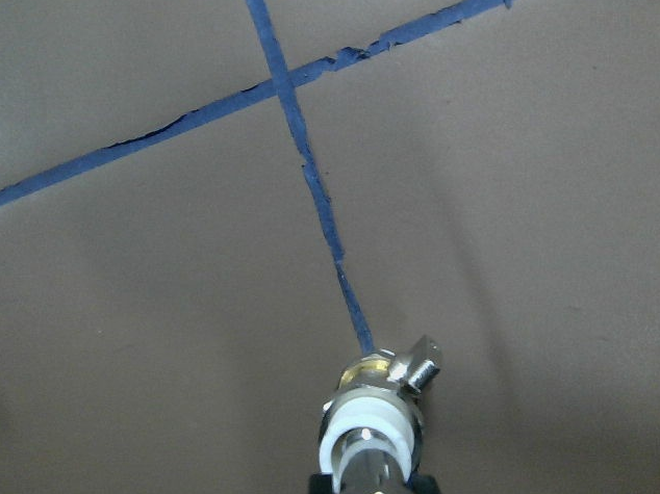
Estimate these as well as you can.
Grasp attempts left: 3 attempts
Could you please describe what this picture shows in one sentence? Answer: A metal fitting with a white ring is seen from above at the bottom of the view, over a plain brownish-grey surface marked with crossing strips of blue tape.
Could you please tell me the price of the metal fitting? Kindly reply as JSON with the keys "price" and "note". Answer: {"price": null, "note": "The price can't be told from the photo."}
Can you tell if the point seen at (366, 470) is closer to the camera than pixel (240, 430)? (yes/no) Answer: yes
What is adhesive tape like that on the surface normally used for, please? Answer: Marking or masking areas
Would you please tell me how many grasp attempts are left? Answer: There are 3 grasp attempts left.
